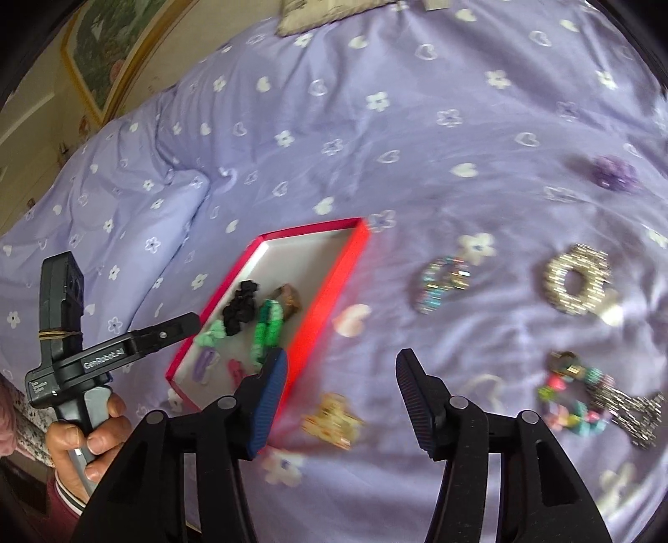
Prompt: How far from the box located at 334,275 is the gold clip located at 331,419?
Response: ~14.7 cm

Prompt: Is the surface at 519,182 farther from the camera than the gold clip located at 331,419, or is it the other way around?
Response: The surface at 519,182

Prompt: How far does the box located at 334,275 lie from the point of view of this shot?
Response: ~26.7 cm

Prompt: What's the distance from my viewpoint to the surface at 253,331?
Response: ~31.0 cm

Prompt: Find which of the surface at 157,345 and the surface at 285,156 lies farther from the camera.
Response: The surface at 285,156

